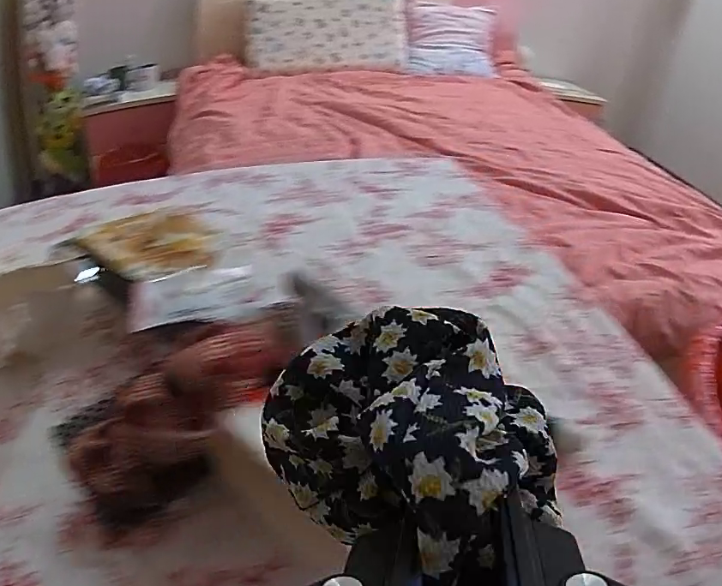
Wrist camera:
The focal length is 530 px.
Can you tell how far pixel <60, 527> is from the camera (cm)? 19.0cm
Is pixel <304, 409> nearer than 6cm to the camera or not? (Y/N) N
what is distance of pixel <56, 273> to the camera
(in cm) 26.9cm
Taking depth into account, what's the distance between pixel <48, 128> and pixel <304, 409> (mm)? 2447mm
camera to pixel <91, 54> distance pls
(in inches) 79.8in
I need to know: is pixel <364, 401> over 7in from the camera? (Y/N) N
